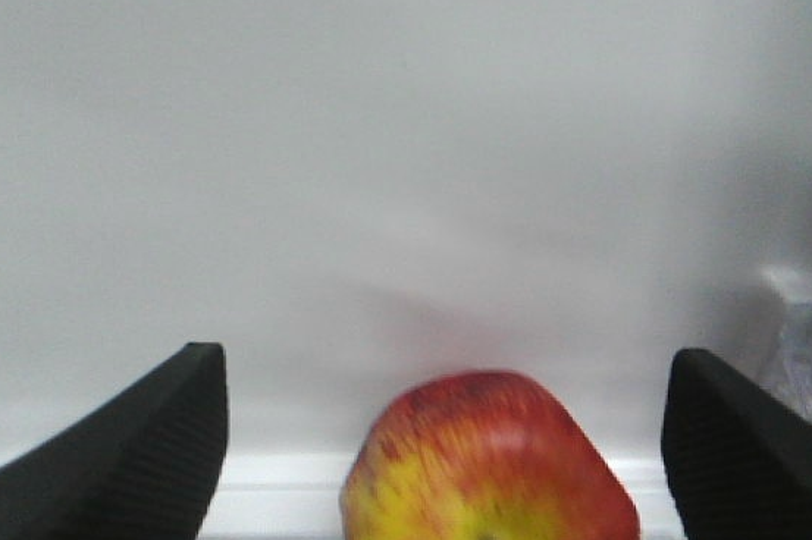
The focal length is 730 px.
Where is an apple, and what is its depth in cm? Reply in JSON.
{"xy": [477, 490], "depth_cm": 16.9}
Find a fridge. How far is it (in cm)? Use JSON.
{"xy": [376, 141], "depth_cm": 19.3}
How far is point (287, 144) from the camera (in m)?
0.192
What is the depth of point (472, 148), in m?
0.196
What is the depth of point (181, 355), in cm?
11.0
